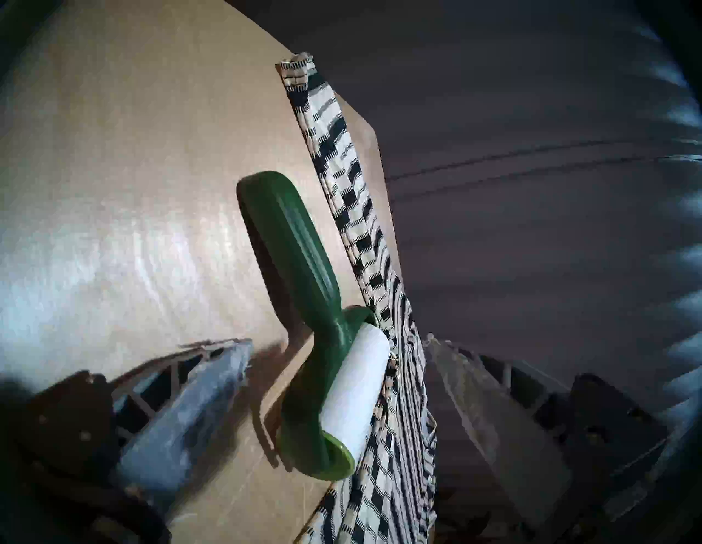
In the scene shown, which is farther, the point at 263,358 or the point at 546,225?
the point at 546,225

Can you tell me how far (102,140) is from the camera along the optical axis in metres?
0.073

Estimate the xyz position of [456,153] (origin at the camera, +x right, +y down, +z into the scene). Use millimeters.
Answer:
(410, -436, 956)

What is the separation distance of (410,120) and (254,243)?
1.045 metres

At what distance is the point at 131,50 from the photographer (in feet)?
0.256

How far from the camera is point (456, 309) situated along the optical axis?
3.702 ft

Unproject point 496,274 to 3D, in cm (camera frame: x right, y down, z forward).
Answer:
(60.4, 1.7, 103.9)

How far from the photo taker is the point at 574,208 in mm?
880

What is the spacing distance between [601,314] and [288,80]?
136.5cm

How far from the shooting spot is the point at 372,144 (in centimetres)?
44.6

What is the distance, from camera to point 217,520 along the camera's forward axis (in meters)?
0.090

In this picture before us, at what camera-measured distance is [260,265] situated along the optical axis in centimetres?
14.5

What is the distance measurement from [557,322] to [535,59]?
1027 millimetres

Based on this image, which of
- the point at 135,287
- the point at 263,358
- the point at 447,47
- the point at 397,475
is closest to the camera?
the point at 135,287

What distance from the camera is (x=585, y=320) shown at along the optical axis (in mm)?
958

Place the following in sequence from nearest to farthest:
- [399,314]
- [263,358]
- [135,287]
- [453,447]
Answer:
[135,287]
[263,358]
[399,314]
[453,447]

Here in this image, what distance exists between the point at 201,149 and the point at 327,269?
8.5 cm

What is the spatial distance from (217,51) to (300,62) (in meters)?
0.072

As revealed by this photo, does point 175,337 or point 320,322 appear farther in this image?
point 320,322

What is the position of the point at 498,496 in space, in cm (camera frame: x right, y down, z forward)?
(87.7, 130.8, 126.2)

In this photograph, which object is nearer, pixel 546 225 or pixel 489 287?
pixel 546 225

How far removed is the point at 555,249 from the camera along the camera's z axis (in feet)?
3.085

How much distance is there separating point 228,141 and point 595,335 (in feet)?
4.669
